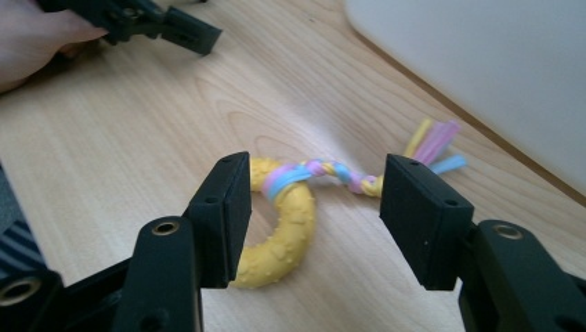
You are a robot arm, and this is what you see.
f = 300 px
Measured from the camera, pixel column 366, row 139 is 8 in away.
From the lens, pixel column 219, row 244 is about 3 in away.
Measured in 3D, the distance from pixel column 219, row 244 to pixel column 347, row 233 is 4 in.
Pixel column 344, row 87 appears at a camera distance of 8 in.
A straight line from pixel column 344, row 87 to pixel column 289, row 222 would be 4 in long.
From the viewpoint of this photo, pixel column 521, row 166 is 7 in away.
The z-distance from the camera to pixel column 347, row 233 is 6 in.
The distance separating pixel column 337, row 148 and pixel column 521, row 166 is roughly 4 in.
